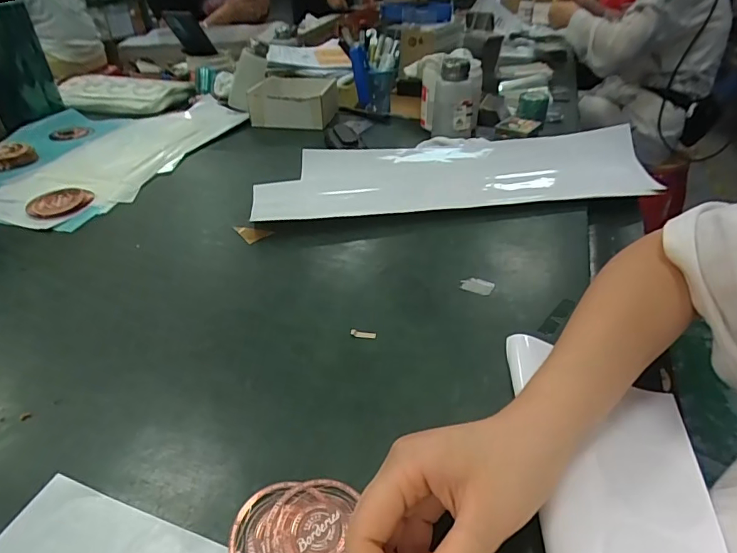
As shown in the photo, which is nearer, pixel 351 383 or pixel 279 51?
pixel 351 383

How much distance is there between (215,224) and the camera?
0.545 metres

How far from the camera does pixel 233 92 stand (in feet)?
2.785

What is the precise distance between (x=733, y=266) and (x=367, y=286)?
276 millimetres

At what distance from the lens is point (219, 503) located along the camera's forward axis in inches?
10.87

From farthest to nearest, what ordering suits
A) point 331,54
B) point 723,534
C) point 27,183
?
point 331,54 > point 27,183 > point 723,534

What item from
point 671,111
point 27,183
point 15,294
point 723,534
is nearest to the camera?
point 723,534

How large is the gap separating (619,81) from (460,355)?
1.364 metres

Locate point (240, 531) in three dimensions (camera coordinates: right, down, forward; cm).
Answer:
(-7.4, 14.7, 26.5)

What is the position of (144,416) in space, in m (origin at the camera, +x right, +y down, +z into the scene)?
(-0.162, 0.101, 0.332)

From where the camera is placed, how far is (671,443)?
1.006ft

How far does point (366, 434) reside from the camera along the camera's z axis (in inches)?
12.67

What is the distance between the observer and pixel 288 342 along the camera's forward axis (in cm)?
38.7

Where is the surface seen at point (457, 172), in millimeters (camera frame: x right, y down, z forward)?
(120, -141, 623)

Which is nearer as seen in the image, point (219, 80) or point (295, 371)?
point (295, 371)

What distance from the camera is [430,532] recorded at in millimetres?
252

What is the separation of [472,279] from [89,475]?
0.347 m

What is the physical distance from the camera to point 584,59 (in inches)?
51.20

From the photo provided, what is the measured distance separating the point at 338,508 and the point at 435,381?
11.9 cm

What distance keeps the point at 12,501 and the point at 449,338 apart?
31.7cm

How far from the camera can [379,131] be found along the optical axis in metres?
0.816

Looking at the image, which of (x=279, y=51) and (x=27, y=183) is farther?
(x=279, y=51)

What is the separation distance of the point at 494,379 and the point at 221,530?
0.212 m
